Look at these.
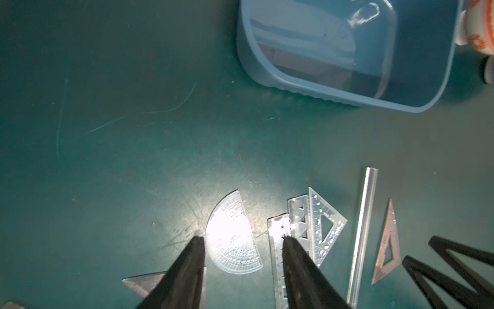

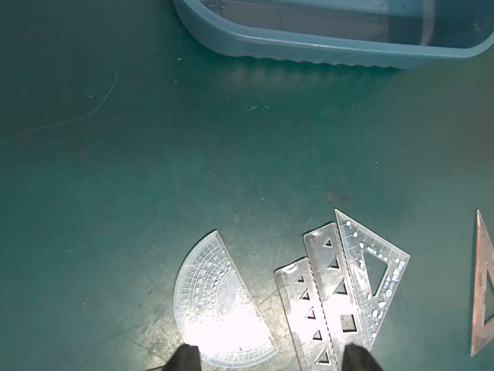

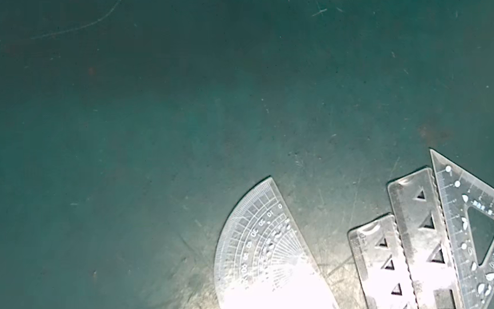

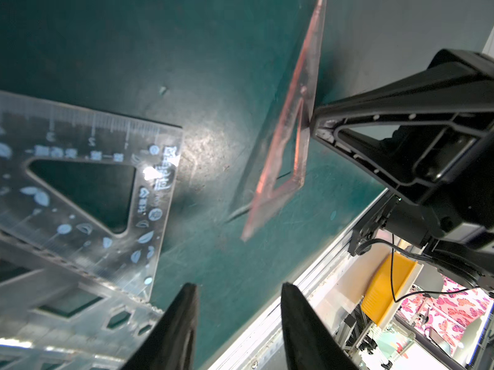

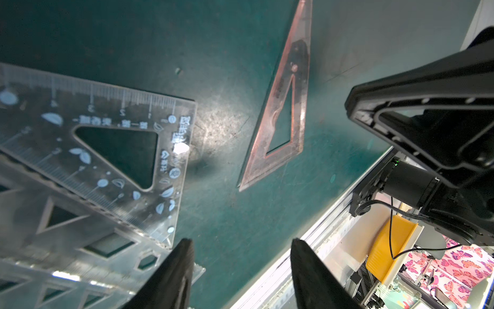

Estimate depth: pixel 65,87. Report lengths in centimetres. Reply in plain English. Around 6 cm.
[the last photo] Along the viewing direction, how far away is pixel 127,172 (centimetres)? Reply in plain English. I'd say 8 cm.
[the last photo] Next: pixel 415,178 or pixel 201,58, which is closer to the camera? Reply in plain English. pixel 201,58
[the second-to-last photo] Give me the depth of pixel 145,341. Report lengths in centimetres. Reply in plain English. Roughly 6 cm from the viewpoint.
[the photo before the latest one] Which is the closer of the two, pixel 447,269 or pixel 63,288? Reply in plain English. That's pixel 63,288.
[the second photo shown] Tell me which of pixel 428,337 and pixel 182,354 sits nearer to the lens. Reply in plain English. Pixel 182,354 sits closer.
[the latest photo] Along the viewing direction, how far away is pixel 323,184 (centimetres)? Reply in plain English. Its depth is about 22 cm.
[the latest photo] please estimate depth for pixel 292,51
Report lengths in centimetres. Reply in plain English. Roughly 11 cm from the viewpoint.
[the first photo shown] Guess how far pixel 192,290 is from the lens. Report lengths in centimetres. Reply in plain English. About 8 cm from the camera.
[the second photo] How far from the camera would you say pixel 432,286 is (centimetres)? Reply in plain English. Its depth is about 27 cm.
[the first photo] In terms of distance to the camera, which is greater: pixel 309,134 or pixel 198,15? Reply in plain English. Pixel 309,134.
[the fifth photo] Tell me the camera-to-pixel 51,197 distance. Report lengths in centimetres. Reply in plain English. 7 cm from the camera.
